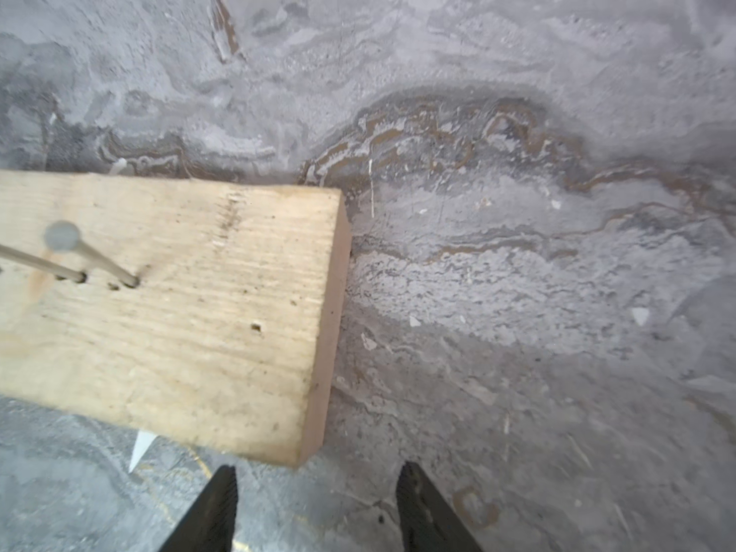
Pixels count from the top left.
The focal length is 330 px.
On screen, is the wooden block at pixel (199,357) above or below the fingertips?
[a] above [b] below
a
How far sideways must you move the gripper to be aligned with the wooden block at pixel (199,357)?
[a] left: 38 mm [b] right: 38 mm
a
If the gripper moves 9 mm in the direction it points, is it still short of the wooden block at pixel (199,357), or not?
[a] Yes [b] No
a
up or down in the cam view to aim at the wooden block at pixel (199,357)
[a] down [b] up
b
